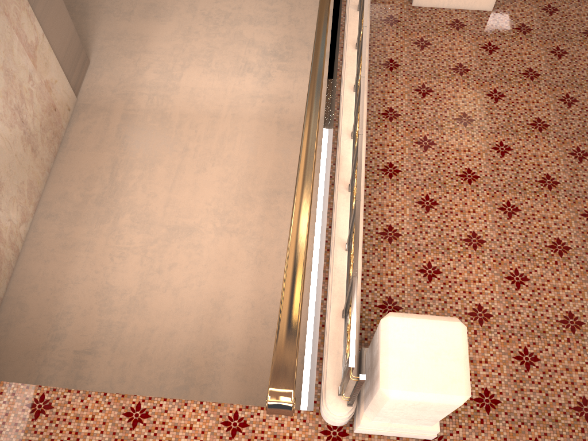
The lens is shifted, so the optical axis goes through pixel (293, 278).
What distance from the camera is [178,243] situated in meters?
6.83

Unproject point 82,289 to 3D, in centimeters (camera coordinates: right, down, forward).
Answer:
(-273, 14, 652)

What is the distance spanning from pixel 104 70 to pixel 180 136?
6.37 ft

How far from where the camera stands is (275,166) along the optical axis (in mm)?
7409

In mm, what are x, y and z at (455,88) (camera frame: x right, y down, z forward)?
(1290, -1515, 4036)

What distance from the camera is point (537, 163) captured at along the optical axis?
3711 mm

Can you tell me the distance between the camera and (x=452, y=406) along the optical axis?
219cm

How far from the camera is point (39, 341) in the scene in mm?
6214

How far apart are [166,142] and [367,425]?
241 inches

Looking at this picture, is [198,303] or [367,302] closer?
[367,302]

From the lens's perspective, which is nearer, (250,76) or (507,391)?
(507,391)

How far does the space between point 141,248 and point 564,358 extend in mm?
5312

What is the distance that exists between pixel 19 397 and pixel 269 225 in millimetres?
4449

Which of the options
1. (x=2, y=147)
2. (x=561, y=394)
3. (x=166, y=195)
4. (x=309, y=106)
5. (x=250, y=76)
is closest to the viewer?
(x=561, y=394)

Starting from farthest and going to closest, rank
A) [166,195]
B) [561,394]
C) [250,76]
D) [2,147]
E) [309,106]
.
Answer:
[250,76] > [166,195] > [2,147] > [309,106] > [561,394]

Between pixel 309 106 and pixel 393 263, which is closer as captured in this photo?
pixel 393 263

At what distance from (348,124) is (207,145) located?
4.47m

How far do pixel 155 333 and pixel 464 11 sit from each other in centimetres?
477

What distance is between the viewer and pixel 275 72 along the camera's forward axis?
8.24 metres

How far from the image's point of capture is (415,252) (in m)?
3.38

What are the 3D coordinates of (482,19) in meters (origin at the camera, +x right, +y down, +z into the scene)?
(1.64, -2.26, 4.40)

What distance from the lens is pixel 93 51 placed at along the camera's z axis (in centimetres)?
844

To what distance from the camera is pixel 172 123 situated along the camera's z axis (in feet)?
25.4
